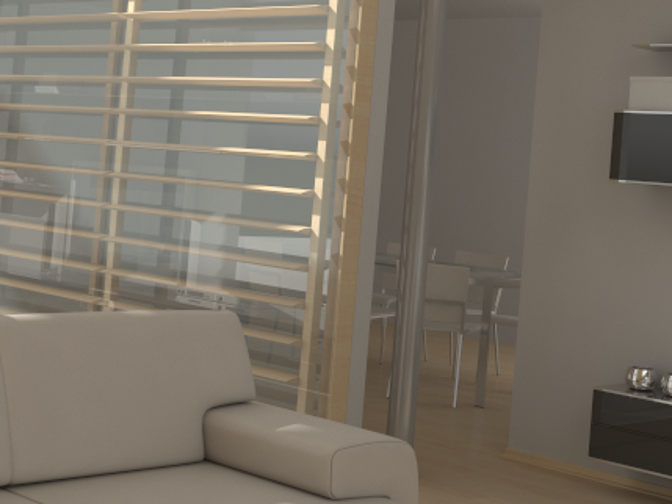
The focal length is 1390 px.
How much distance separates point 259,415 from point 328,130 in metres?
1.82

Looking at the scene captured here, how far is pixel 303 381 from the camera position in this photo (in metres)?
5.65

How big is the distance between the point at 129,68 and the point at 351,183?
1.23 meters

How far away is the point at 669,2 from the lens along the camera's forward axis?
6.15m

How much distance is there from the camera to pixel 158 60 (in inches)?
196

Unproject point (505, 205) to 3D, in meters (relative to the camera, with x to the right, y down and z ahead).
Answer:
(1.40, -0.39, 11.53)

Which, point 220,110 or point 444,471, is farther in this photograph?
point 444,471

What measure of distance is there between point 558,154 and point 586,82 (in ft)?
1.20

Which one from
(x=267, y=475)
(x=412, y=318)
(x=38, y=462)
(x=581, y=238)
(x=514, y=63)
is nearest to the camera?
(x=38, y=462)

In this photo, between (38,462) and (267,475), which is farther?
(267,475)

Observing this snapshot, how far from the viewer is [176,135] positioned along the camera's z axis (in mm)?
5058

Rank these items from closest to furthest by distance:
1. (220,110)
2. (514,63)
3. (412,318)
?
(220,110), (412,318), (514,63)

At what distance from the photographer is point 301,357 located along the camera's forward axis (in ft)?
18.5

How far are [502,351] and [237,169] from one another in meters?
6.02

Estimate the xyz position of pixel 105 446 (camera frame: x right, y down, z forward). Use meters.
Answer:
(-0.62, 0.52, 3.80)

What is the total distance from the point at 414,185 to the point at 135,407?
2.38m

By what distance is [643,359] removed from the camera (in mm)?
6237

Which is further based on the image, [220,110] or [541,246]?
[541,246]

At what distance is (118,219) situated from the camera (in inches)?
193

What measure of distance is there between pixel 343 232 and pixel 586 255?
1.34m

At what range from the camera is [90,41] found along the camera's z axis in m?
4.75

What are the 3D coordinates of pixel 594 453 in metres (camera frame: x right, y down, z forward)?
(1.11, 0.86, 6.06)

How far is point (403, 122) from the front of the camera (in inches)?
485
